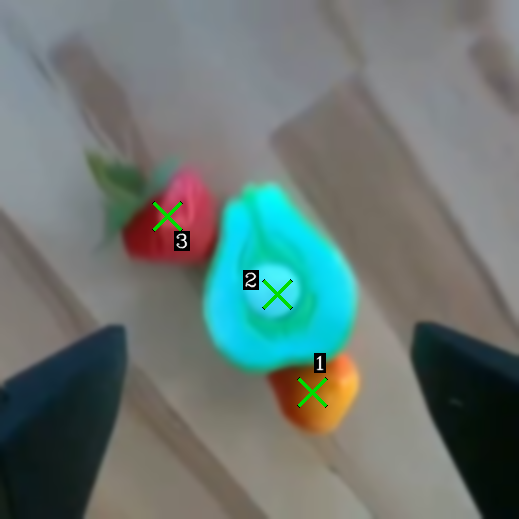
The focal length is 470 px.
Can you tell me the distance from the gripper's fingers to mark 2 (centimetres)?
3.6 cm.
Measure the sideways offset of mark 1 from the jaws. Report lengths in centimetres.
Right by 1.5 cm.
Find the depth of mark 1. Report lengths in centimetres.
15.2 cm.
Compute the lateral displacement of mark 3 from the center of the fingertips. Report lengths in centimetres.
Left by 3.0 cm.
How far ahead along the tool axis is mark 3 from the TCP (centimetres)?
3.6 cm.
